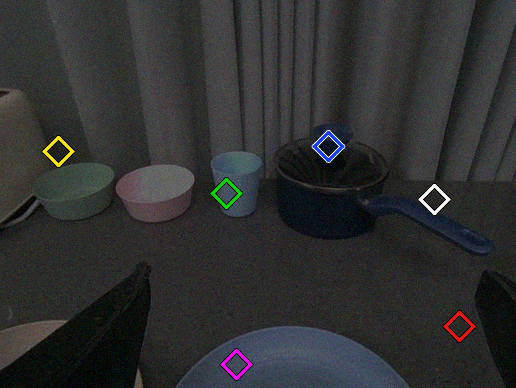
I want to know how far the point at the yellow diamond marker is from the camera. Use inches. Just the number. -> 29.5
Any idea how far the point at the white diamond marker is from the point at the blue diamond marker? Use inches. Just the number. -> 9.1
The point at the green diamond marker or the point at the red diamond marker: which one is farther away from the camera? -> point at the green diamond marker
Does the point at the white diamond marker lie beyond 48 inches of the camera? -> No.
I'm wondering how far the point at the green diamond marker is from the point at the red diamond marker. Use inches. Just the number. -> 13.8
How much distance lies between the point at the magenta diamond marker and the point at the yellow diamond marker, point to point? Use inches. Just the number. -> 22.3
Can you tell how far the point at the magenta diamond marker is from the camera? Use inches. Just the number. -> 14.7
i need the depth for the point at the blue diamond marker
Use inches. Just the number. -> 22.1
